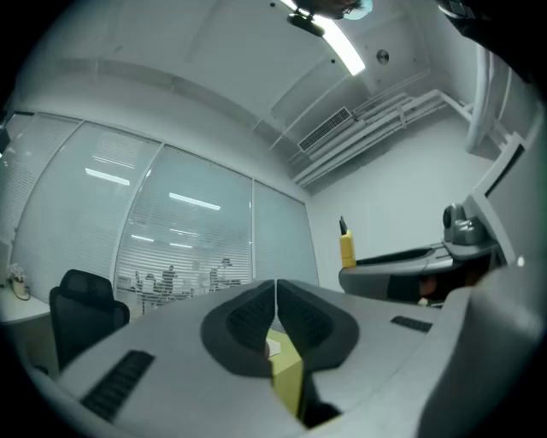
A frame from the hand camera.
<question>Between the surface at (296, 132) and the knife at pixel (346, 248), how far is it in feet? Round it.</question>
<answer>about 8 ft</answer>
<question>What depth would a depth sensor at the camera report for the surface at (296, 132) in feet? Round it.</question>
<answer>about 7 ft</answer>
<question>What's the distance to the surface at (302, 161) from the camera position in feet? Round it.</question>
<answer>about 8 ft</answer>
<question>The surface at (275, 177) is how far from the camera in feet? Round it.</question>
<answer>about 6 ft</answer>
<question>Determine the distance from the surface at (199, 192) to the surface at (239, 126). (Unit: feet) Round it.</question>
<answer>about 5 ft</answer>
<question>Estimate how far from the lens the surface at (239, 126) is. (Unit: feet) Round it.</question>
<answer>about 6 ft</answer>
